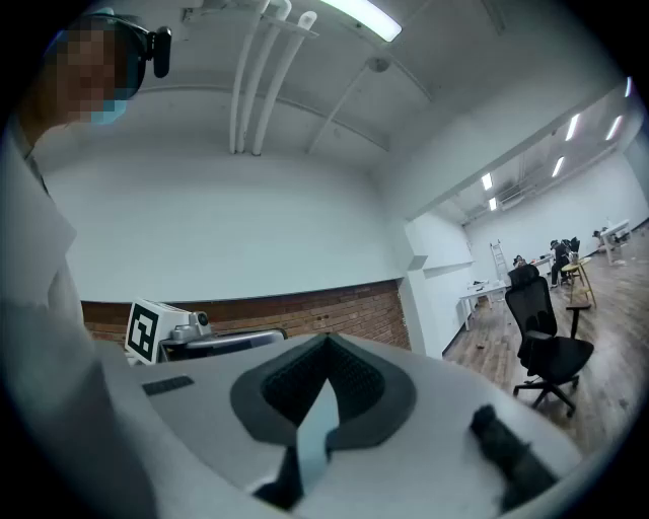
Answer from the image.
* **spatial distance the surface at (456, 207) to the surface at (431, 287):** 340 centimeters
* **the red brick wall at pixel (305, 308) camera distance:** 121 centimeters
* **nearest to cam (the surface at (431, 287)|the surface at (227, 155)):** the surface at (227, 155)
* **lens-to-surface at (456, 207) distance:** 384 centimeters
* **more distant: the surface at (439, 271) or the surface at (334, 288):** the surface at (439, 271)
